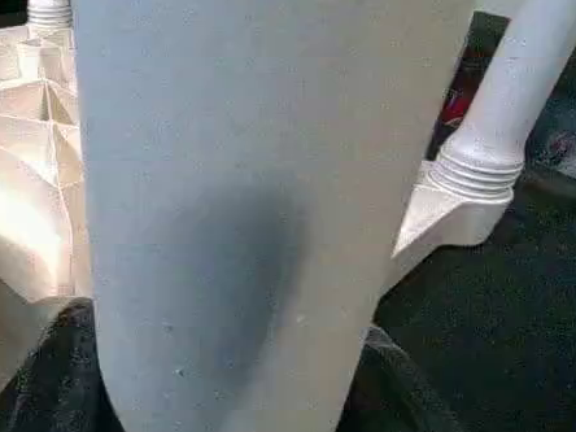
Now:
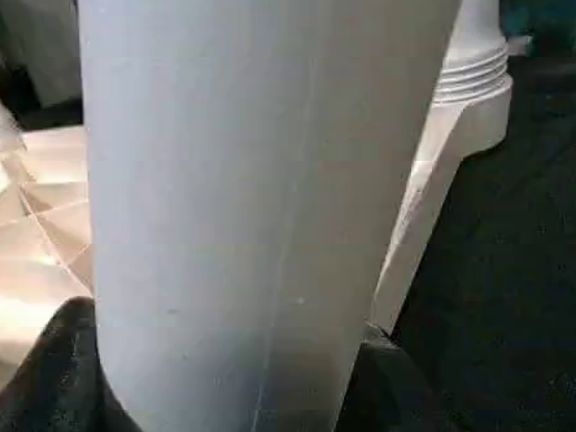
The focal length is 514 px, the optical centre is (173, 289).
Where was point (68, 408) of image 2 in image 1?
on the gripper
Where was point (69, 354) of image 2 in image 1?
on the gripper
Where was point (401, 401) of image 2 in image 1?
on the gripper
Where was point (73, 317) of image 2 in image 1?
on the gripper
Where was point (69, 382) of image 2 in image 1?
on the gripper
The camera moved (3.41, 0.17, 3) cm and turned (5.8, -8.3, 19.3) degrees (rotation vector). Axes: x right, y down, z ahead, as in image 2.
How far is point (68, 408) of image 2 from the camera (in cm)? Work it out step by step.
Same point in image 1: it moves with the camera, so can't triangulate
Depth by eye: about 7.1 cm
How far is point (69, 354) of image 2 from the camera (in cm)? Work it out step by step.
Same point in image 1: it moves with the camera, so can't triangulate
Depth by eye: about 8.0 cm
